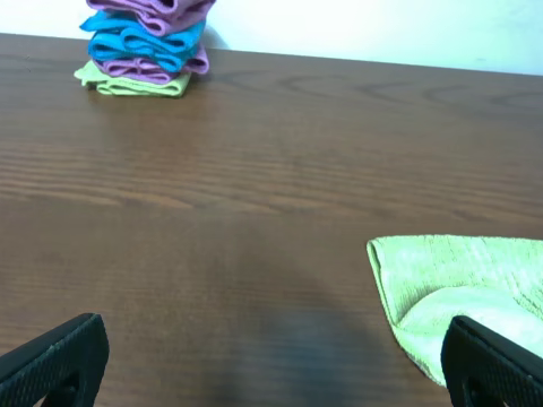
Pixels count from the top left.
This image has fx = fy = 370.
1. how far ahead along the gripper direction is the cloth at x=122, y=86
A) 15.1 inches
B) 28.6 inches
A)
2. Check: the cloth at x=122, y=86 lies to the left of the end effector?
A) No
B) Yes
B)
